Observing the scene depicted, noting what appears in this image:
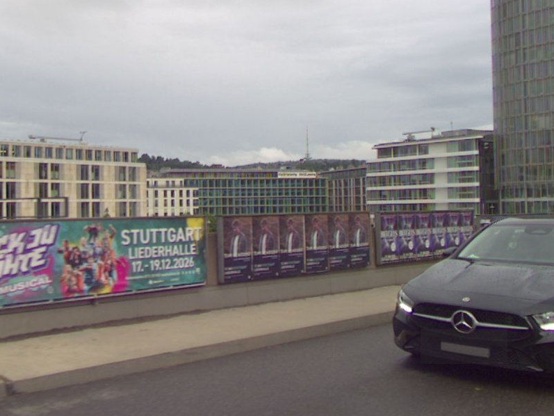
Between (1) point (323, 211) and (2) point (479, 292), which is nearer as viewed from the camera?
(2) point (479, 292)

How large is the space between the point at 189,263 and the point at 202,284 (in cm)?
43

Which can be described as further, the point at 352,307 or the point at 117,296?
the point at 352,307

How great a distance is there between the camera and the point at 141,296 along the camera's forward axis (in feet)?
26.7

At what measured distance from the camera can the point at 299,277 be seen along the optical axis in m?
10.6

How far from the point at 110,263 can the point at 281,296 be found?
3.15m

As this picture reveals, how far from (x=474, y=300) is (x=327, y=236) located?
4.73m

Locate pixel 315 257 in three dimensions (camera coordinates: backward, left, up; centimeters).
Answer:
(-1080, -54, -71)

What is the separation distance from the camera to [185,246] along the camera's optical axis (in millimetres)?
8655

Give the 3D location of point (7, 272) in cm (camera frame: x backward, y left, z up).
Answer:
(-664, 270, -64)

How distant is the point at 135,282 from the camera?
797 cm

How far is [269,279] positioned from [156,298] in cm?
217

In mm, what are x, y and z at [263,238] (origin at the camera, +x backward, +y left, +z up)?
(-9802, 218, -406)

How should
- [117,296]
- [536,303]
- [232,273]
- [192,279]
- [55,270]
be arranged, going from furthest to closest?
[232,273] > [192,279] > [117,296] > [55,270] > [536,303]

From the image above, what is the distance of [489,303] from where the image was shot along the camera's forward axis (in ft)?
20.9

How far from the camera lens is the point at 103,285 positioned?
24.8ft

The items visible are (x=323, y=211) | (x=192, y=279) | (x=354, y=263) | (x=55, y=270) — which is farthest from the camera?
(x=354, y=263)

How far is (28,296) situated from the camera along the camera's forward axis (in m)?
6.73

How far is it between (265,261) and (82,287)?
321 centimetres

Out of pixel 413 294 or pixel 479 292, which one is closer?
pixel 479 292

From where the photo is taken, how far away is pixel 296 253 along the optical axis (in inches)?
409

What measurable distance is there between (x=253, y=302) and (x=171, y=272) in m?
1.37

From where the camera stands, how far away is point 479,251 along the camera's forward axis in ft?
26.3
